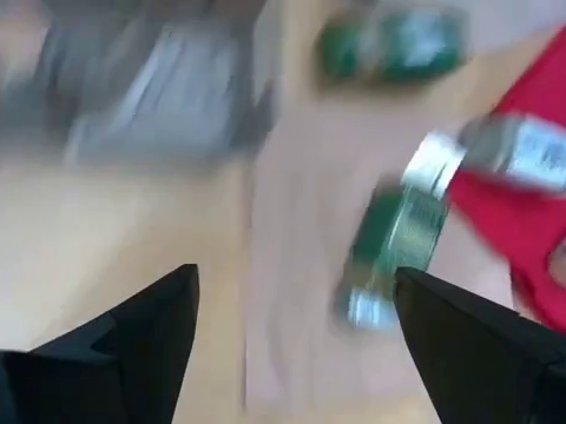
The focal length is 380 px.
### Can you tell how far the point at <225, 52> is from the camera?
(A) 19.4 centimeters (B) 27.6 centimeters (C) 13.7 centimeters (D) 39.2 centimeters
(B)

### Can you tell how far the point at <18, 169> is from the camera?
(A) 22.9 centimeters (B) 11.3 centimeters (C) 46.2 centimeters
(A)

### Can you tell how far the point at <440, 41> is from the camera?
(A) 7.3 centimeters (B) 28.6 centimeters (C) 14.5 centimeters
(B)

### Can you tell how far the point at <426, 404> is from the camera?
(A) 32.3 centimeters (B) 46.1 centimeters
(A)

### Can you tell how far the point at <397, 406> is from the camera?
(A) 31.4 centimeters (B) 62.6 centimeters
(A)

